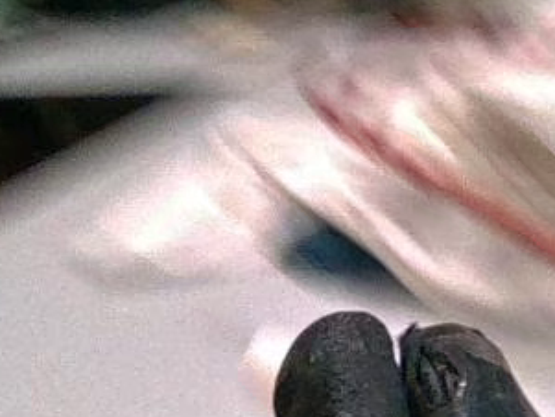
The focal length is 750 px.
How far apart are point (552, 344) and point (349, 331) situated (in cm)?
27.2

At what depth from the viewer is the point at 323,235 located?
1.406ft

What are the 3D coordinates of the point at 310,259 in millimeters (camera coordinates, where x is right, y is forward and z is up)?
(19, 427, -30)

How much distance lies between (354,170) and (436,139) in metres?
0.05

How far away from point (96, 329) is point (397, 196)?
0.585 feet

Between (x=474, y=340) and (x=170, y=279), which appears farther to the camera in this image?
(x=170, y=279)

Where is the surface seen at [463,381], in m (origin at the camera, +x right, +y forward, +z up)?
(0.019, 0.072, -0.017)

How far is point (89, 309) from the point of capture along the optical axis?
0.43 meters

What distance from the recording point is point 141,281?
1.471ft

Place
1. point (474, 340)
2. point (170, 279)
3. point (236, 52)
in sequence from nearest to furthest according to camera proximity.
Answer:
point (474, 340), point (170, 279), point (236, 52)

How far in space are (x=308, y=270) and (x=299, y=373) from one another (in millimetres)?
348

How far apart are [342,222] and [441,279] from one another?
73 millimetres

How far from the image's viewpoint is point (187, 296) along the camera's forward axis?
1.390 feet

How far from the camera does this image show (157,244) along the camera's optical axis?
0.47m

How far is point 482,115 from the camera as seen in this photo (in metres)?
0.38

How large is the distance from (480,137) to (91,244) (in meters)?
0.24

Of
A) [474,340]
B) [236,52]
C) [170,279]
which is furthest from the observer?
[236,52]

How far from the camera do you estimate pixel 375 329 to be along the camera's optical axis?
0.09m

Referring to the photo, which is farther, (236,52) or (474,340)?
(236,52)

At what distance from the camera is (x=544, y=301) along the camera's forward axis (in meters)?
0.35

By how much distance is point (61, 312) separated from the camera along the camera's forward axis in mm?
432

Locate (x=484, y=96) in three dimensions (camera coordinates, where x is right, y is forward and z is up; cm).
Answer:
(10.2, 36.9, 5.4)
